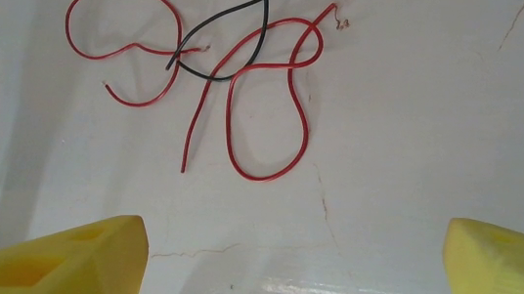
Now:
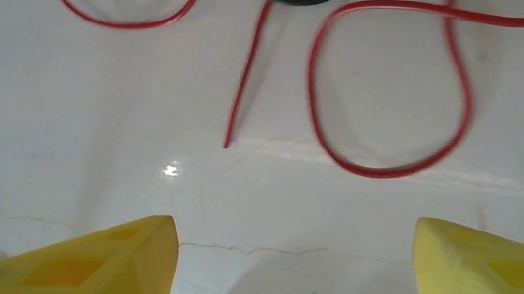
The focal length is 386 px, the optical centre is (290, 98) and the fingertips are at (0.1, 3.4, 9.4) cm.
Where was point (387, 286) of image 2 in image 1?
[276, 270]
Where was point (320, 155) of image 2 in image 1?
[233, 172]
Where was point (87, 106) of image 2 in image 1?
[113, 158]
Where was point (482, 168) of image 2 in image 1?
[319, 167]
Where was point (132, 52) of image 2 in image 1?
[141, 119]
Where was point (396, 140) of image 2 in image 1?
[273, 154]
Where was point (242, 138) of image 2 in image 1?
[192, 166]
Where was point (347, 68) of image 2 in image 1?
[246, 112]
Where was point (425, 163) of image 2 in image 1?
[289, 168]
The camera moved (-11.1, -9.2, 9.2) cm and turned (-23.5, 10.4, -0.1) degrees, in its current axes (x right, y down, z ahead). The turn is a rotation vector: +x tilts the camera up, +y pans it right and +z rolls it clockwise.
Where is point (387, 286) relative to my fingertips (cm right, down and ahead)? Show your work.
Same point in image 1: (276, 270)
Lens distortion: small
Corrected for the turn = (276, 270) rotated by (23.5, -10.4, 0.1) degrees = (208, 103)
Parallax in y = 103 - 286 = -183 px
Pixels from centre = 103 - 98 = 5 px
Depth = (focal length * move down - pixels from centre * move ahead) / parallax = (386 * (-9.2) - 5 * 9.2) / (-183) = (-3551.2 - 46) / (-183) = -3597.2 / (-183) = 19.7 cm
Right of the camera = (x - centre x) * depth / focal length = (387 - 290) * 19.7 / 386 = 5.0 cm
Down from the camera = (y - centre y) * depth / focal length = (286 - 98) * 19.7 / 386 = 9.6 cm
Offset = (right, down, depth) - fingertips = (5.0, 9.6, 19.7) - (0.1, 3.4, 9.4) = (4.9, 6.2, 10.3) cm
Between the fingers? no
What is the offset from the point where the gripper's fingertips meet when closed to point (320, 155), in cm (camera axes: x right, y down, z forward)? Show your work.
Same point in image 1: (233, 172)
Lens distortion: small
Corrected for the turn = (233, 172) rotated by (23.5, -10.4, 0.1) degrees = (157, 10)
Parallax in x = 157 - 320 = -163 px
Pixels from centre = 157 - 290 = -133 px
Depth = (focal length * move right - pixels from centre * move ahead) / parallax = (386 * (-11.1) - (-133) * 9.2) / (-163) = (-4284.6 - (-1223.6)) / (-163) = -3061 / (-163) = 18.8 cm
Right of the camera = (x - centre x) * depth / focal length = (320 - 290) * 18.8 / 386 = 1.5 cm
Down from the camera = (y - centre y) * depth / focal length = (155 - 98) * 18.8 / 386 = 2.8 cm
Offset = (right, down, depth) - fingertips = (1.5, 2.8, 18.8) - (0.1, 3.4, 9.4) = (1.4, -0.6, 9.4) cm
Between the fingers? no
